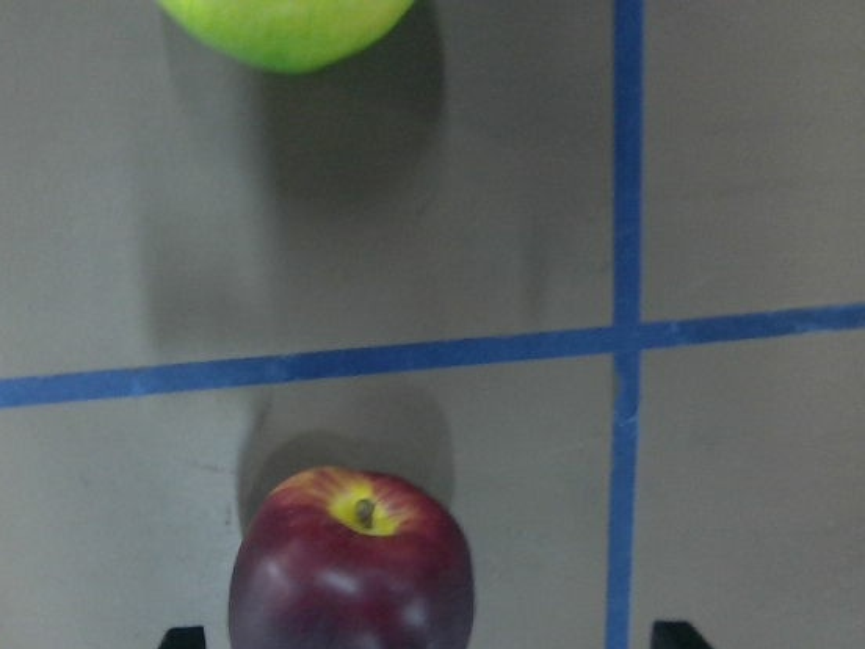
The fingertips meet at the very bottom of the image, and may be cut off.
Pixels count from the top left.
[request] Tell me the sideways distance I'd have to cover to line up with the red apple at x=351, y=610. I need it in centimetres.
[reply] 1.7 to the left
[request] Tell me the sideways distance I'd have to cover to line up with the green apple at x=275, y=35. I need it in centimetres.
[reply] 3.5 to the left
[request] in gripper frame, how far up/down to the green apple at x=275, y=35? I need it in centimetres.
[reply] 13.8 up
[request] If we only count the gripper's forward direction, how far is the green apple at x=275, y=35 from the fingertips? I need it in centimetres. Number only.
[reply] 3.0
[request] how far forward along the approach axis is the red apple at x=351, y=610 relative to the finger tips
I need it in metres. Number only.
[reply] 0.031
